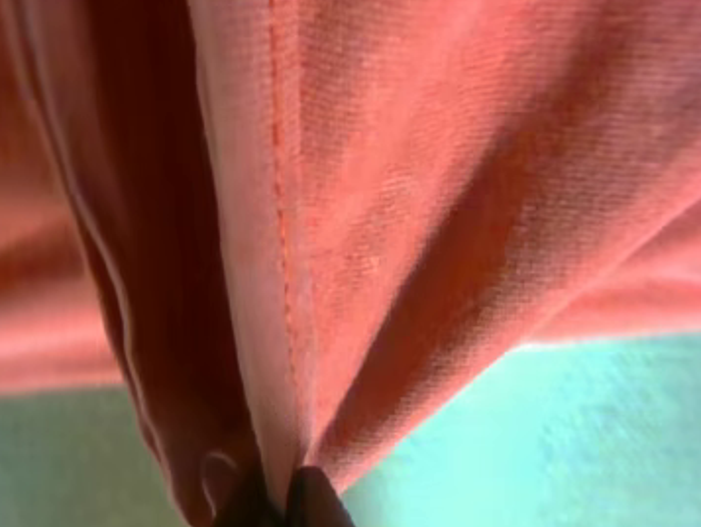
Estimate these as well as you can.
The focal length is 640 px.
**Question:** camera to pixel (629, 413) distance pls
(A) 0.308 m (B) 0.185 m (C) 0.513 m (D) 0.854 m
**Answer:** (B)

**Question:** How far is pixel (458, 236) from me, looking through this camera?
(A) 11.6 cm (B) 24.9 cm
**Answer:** (A)

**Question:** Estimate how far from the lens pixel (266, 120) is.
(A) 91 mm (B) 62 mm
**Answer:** (A)

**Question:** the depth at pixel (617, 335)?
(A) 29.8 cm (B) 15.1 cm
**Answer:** (B)

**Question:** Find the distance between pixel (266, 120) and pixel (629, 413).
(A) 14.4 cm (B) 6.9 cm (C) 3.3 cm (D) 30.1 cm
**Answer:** (A)

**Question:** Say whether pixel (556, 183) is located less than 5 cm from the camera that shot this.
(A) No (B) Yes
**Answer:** (A)

